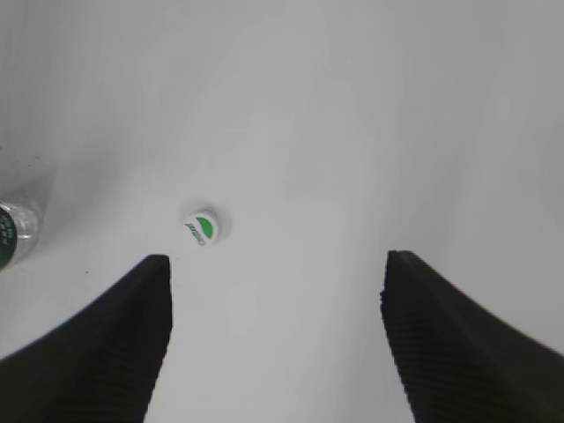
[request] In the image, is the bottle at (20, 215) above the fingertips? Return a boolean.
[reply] True.
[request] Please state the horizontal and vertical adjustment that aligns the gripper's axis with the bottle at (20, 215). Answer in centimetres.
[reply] Move the gripper 21.0 centimetres left and 9.1 centimetres down.
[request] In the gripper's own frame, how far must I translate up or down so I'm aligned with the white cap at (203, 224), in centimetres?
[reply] The gripper should go 9.8 centimetres down.
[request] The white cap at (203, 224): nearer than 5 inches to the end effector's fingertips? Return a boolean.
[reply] False
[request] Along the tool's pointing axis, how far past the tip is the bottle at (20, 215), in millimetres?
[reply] Around 226 millimetres forward.
